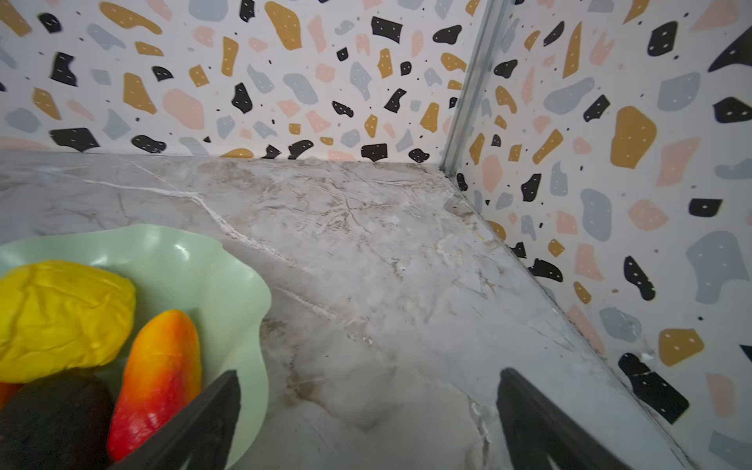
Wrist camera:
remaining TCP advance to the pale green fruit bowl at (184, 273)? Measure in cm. Depth-wise, along the approach, the pale green fruit bowl at (184, 273) lies in front of the fingers by 11.4 centimetres.
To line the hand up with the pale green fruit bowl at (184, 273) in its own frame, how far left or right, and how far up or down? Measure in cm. In the gripper frame, pointing the fingers straight at the pale green fruit bowl at (184, 273) calls for a shift of 14.7 centimetres to the left and 3.5 centimetres down.
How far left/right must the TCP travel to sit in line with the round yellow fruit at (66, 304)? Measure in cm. Lining my fingers up with the round yellow fruit at (66, 304) takes a sideways move of 17.3 centimetres to the left.
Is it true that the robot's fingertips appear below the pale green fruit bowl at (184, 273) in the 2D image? Yes.
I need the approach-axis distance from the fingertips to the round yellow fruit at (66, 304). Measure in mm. Measured along the approach axis, the fingertips are short of the round yellow fruit at (66, 304) by 58 millimetres.
